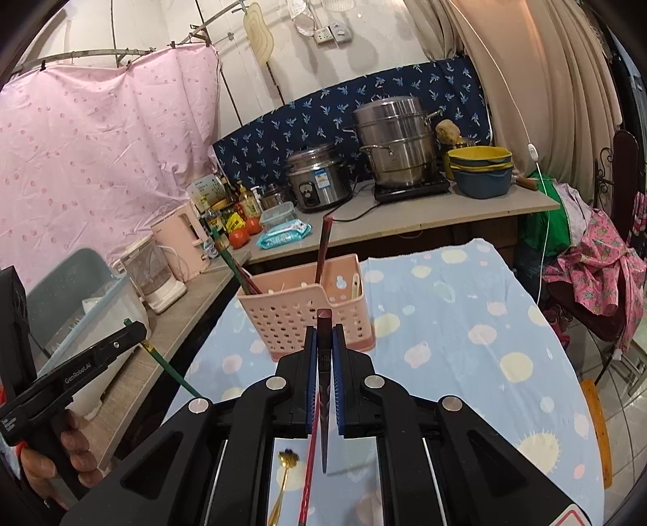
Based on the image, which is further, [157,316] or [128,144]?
[128,144]

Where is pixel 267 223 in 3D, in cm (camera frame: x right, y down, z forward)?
(-22.7, -18.9, 95.6)

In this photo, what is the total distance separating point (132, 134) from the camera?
72.0 centimetres

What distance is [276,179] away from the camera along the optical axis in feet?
4.319

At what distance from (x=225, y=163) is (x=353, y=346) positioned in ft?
4.344

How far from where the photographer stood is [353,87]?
3.052 feet

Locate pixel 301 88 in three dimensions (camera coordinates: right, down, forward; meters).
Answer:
(-0.123, -0.972, 1.061)

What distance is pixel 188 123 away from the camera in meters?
0.968

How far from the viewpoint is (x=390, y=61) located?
89.7 cm

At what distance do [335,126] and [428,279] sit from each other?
93.3cm

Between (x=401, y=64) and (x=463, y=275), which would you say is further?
(x=401, y=64)

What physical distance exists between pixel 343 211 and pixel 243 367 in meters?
0.700

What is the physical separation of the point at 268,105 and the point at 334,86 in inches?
16.15

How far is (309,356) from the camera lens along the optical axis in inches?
3.74

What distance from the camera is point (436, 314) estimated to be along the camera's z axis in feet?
1.323

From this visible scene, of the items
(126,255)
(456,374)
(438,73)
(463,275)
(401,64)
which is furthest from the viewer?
(401,64)

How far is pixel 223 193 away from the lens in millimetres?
1310

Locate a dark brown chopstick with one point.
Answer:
(324, 388)
